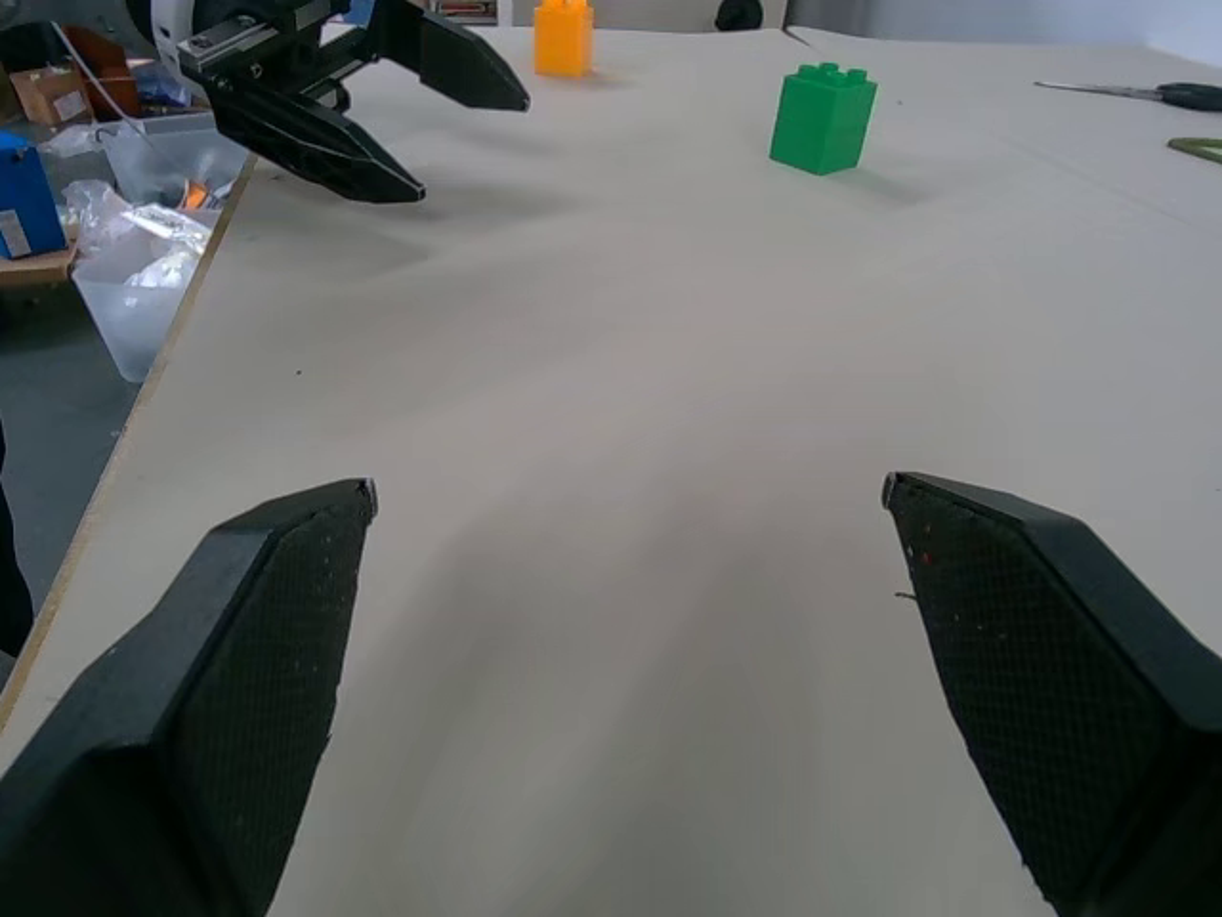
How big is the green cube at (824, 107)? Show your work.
Real size ≈ 5.0 cm
Edge pixels: (810, 173), (834, 63)
Size in the image = sqrt((834 - 810)^2 + (173 - 63)^2) = 113 px
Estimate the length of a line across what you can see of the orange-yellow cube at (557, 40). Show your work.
Real size ≈ 4.0 cm
Edge pixels: (531, 40), (592, 40)
Size in the image = 592 - 531 = 61 px
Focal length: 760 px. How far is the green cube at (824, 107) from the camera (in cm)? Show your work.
Depth = focal length * real size / size in the image = 760 * 5.0 / 113 = 33.6 cm
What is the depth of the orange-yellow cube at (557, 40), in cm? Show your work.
Depth = focal length * real size / size in the image = 760 * 4.0 / 61 = 49.8 cm
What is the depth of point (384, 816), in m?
0.099
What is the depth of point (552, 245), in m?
0.262
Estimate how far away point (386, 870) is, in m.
0.093
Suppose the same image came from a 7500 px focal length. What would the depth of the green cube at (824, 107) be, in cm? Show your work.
Depth = focal length * real size / size in the image = 7500 * 5.0 / 113 = 331.9 cm
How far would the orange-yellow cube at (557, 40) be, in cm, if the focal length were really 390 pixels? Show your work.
Depth = focal length * real size / size in the image = 390 * 4.0 / 61 = 25.6 cm
